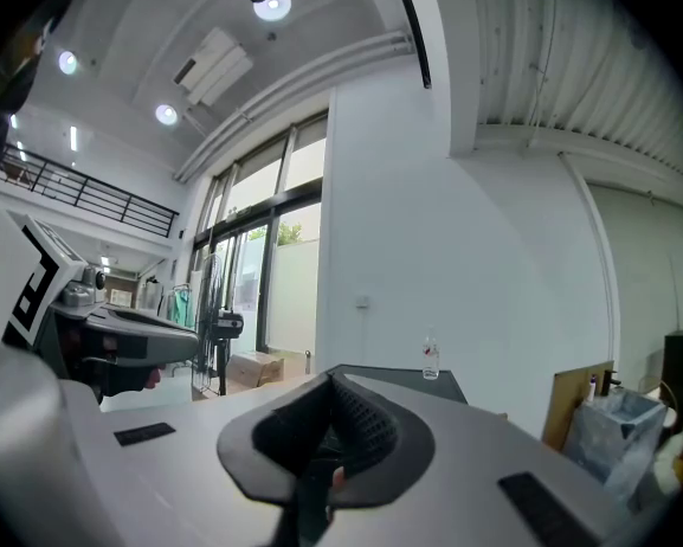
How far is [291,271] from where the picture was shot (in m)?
2.036

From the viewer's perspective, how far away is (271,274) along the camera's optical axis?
2171mm

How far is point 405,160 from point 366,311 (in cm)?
137.5

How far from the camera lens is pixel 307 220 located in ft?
7.011

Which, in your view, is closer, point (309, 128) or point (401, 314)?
point (401, 314)

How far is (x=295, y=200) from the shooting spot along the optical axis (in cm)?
221.3

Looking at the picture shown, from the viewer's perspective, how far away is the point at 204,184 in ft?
11.081

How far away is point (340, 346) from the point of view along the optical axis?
4.262 feet

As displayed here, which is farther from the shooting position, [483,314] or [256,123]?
[256,123]

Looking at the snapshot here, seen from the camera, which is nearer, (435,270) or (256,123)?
(435,270)

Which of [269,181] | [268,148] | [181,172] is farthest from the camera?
[181,172]

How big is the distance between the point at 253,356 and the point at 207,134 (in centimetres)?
495.3

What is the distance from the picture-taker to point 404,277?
4.055ft

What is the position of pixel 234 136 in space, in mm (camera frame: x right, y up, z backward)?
(-2157, 2888, -2860)

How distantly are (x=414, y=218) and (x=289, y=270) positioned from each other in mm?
1448

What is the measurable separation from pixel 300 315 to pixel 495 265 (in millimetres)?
1769

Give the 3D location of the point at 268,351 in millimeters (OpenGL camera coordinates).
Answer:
(-870, -925, -1920)

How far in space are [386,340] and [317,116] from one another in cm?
367.3

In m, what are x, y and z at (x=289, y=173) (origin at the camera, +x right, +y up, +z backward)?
(-0.779, 1.546, -2.493)

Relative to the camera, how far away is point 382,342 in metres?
1.184

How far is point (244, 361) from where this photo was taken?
4.766 feet

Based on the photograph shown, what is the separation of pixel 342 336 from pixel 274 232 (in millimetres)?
1698

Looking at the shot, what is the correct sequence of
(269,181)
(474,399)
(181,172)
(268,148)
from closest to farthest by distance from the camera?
(474,399)
(269,181)
(268,148)
(181,172)
